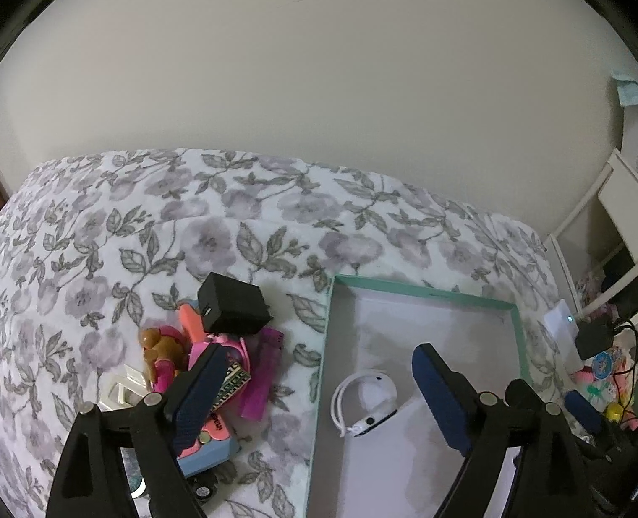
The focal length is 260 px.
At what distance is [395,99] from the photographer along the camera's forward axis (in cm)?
30.9

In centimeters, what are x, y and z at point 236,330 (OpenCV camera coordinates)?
(-6.5, 5.6, 19.1)

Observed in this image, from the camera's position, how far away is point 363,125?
34.7 cm

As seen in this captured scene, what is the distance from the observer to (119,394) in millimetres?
143

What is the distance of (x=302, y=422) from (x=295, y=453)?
0.028m

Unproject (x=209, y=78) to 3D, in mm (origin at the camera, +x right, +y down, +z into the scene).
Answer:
(-168, -284, 301)

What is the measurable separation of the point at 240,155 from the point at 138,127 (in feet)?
0.780

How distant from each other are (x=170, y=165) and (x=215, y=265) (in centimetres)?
22.2

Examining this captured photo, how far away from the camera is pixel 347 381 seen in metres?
0.186

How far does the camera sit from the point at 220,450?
134 millimetres

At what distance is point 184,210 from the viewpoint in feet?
0.962

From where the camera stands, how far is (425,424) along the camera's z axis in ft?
0.602

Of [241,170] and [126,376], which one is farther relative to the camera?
[241,170]

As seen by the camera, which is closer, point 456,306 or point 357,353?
point 357,353

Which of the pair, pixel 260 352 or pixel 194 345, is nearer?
pixel 194 345

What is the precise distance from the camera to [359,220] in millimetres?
319

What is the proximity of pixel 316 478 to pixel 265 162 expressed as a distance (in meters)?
0.395

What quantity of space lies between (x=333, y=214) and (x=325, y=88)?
0.190 metres

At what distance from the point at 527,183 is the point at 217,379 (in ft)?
1.773

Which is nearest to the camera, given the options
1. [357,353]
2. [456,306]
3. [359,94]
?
[357,353]

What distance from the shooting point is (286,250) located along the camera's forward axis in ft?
0.904

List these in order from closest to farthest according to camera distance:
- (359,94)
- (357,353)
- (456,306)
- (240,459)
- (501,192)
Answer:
(240,459), (357,353), (456,306), (359,94), (501,192)

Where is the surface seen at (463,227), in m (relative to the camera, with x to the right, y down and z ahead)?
(0.220, -0.051, 0.349)
